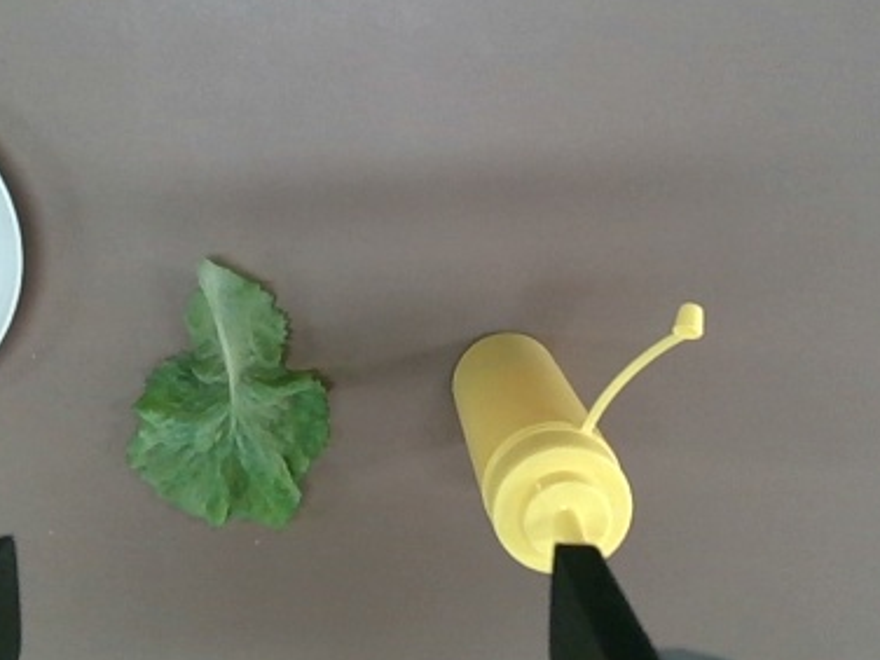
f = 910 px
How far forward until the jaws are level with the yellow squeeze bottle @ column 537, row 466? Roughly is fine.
9 in.
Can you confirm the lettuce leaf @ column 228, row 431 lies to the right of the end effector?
No.
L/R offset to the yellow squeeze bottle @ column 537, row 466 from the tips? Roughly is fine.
4 in to the right.
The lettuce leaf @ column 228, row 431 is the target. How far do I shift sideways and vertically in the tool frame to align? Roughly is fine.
2 in to the left, 4 in down.
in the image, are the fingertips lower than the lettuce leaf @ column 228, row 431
Yes.
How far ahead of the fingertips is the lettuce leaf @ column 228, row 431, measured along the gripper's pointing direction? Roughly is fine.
15 in.
